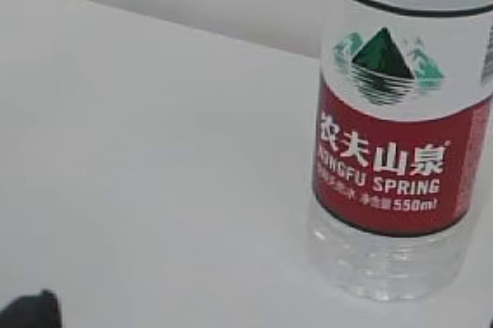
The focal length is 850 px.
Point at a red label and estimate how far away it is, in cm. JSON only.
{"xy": [387, 177], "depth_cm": 29.9}
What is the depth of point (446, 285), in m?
0.343
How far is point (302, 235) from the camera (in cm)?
36.9
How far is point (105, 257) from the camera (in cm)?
35.2
